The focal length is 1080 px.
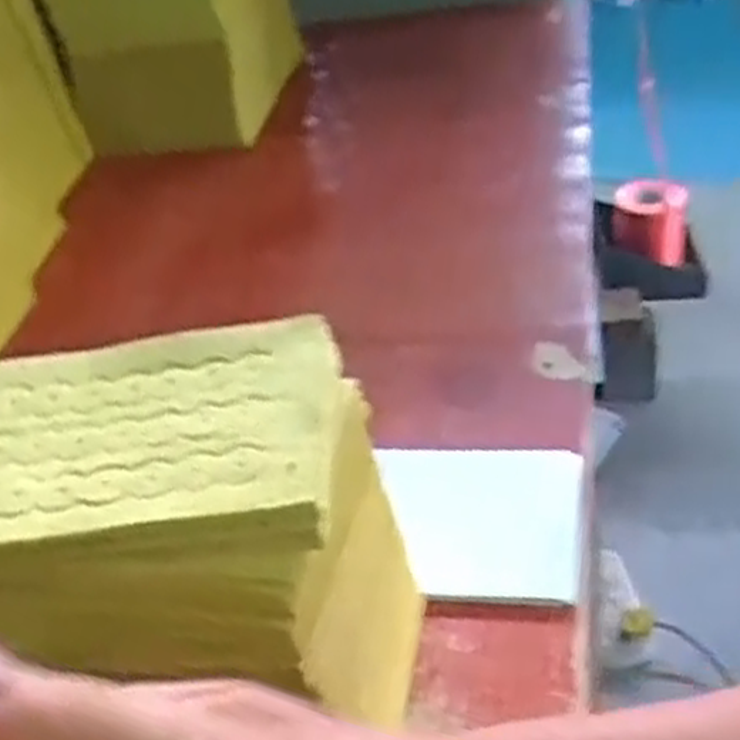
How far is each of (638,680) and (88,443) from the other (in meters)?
1.221

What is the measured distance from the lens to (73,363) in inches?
19.08

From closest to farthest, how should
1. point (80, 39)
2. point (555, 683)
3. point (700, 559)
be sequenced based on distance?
point (555, 683), point (80, 39), point (700, 559)

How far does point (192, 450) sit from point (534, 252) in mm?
448

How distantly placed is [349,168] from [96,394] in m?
0.581

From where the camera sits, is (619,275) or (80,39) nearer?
(80,39)

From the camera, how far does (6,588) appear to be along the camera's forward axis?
41.7 centimetres

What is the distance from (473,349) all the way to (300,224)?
213mm

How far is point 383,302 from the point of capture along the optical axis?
794 mm

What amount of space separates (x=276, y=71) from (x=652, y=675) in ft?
3.187

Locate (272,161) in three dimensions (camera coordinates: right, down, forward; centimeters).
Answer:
(-8.3, -17.7, 92.0)

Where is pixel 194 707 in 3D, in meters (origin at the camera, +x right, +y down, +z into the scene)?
(-0.037, 0.071, 0.229)

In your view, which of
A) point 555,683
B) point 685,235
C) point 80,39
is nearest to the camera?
point 555,683

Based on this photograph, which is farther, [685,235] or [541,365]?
[685,235]

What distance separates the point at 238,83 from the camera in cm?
98.2

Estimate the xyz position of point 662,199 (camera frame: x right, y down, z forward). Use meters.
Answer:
(0.521, -0.303, 1.931)

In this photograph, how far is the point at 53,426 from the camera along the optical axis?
1.495 feet

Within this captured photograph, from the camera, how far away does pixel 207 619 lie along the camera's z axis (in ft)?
1.341

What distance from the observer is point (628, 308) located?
74.31 inches

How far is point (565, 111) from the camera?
37.96 inches

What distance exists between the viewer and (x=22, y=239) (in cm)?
82.5

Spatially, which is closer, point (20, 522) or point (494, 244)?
point (20, 522)

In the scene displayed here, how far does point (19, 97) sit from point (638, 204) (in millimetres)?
1255
